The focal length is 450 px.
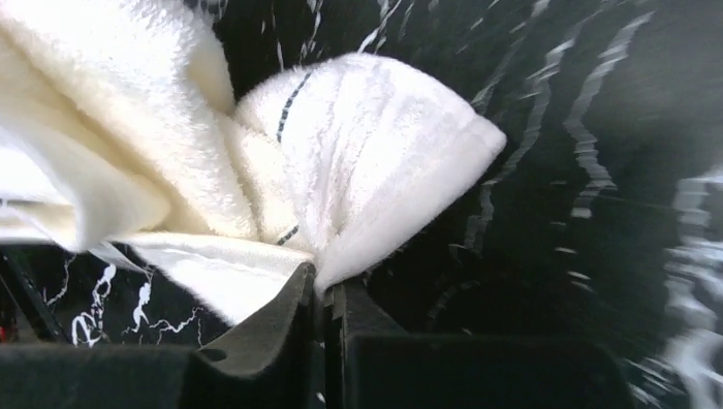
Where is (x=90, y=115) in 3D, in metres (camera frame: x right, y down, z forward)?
(-0.094, -0.031, 0.153)

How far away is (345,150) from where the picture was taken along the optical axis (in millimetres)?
143

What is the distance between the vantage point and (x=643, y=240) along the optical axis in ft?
0.395

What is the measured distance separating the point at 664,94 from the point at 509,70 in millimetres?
40

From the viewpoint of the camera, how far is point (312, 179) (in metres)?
0.145

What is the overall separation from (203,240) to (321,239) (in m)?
0.046

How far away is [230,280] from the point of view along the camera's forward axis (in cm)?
18.1

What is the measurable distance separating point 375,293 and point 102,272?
185 millimetres

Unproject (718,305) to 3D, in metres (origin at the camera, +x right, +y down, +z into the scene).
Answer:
(0.090, 0.025, 0.114)

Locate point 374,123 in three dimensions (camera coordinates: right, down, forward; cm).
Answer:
(0.4, -2.5, 14.1)

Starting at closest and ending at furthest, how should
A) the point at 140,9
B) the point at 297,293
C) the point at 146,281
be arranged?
the point at 297,293 → the point at 140,9 → the point at 146,281

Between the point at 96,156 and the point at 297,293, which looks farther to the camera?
the point at 96,156

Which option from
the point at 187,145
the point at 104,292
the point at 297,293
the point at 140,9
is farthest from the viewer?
the point at 104,292

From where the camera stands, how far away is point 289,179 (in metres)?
0.151

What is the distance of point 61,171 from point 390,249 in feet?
0.368

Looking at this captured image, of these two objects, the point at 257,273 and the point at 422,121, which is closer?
the point at 422,121

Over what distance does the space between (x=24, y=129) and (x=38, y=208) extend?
55 mm

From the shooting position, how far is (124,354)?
32 millimetres

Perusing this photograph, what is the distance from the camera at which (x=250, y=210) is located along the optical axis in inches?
6.30

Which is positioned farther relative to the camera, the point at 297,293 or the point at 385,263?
the point at 385,263

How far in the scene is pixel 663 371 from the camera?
0.396 ft

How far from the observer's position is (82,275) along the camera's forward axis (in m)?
0.272

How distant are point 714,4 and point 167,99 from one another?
0.496 feet
